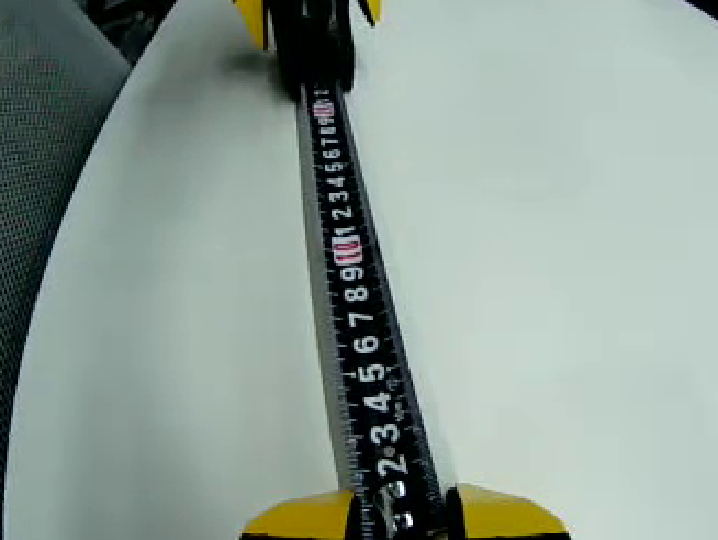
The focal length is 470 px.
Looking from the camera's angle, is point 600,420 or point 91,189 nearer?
point 600,420

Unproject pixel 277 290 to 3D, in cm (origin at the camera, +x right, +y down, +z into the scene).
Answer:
(-3.1, 0.8, 17.7)

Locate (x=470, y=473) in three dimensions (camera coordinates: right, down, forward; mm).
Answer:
(33, 61, 128)

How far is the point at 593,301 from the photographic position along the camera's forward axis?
159mm

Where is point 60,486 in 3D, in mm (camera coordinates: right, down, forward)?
(-112, 79, 134)

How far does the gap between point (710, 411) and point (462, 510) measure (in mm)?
105

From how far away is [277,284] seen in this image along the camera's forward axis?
0.180 meters

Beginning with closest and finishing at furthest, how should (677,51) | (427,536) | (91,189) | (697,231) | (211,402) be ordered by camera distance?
(427,536)
(211,402)
(697,231)
(91,189)
(677,51)

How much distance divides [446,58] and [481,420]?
236 mm

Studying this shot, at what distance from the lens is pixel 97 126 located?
1.005ft

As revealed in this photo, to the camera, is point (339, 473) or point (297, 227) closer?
point (339, 473)

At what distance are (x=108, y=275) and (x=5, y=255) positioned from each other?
88mm

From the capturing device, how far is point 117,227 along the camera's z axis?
0.699ft

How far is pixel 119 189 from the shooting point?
0.232 m

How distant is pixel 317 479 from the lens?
0.132 metres

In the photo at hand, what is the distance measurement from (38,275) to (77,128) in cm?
12.2

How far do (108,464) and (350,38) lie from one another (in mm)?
238

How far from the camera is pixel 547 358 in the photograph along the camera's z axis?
14.8cm

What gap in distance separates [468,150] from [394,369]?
0.412 ft

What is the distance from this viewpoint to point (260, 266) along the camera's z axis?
0.610 feet

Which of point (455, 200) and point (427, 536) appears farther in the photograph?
point (455, 200)

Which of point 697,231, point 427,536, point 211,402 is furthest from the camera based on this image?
point 697,231

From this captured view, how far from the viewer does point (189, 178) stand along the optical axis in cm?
22.8
